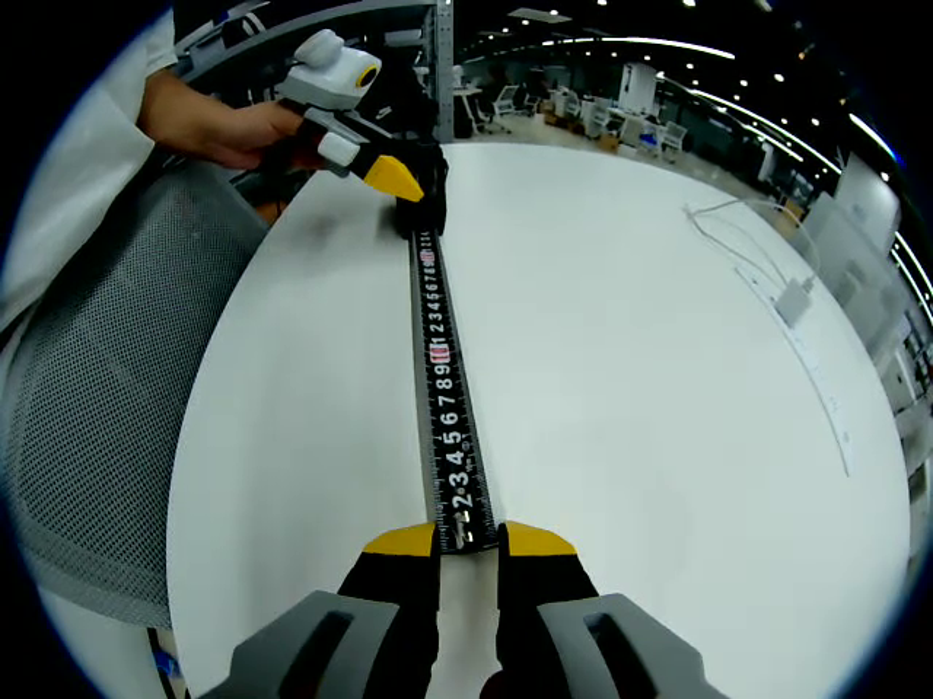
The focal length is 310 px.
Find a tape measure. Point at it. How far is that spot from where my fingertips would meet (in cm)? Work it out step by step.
Where the fingertips would meet: at (479, 509), depth: about 12.5 cm
Tape measure: at (452, 457), depth: about 14.0 cm
Ahead = object depth - fingertip depth = 14.0 - 12.5 = 1.5 cm
Right of the fingertips: about -1.2 cm
Down from the fingertips: about -2.0 cm
Distance = sqrt(ahead^2 + right^2 + down^2) = sqrt(1.5^2 + (-1.2)^2 + (-2.0)^2) = 2.8 cm
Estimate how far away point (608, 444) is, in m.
0.15
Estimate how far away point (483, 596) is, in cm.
10.8
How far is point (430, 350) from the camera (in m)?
0.18
